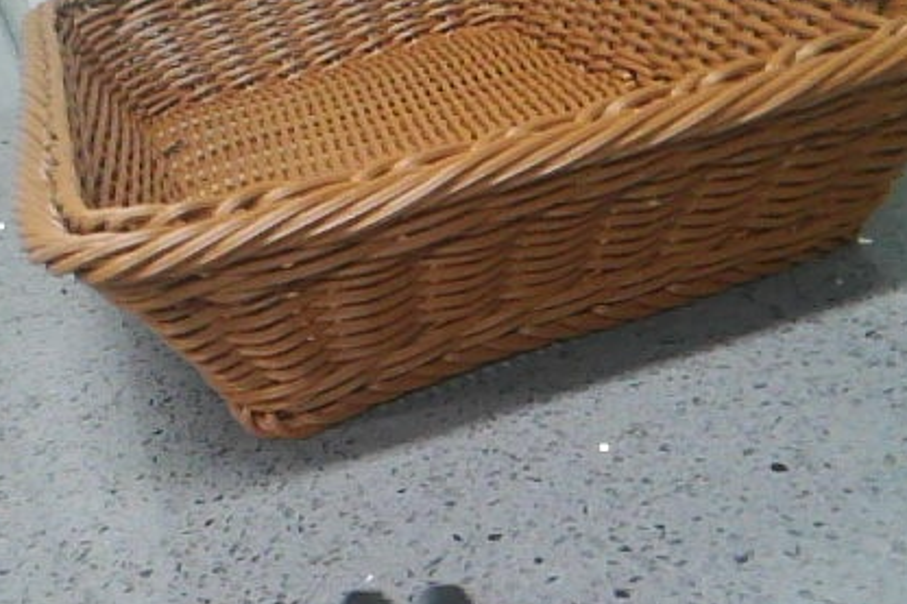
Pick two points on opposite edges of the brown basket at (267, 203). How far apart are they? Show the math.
Actual size ≈ 20.4 cm
Edges: (20, 184), (888, 184)
Size in the image = 888 − 20 = 868 px
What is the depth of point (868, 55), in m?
0.216
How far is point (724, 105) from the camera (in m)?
0.210
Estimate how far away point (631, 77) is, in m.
0.394
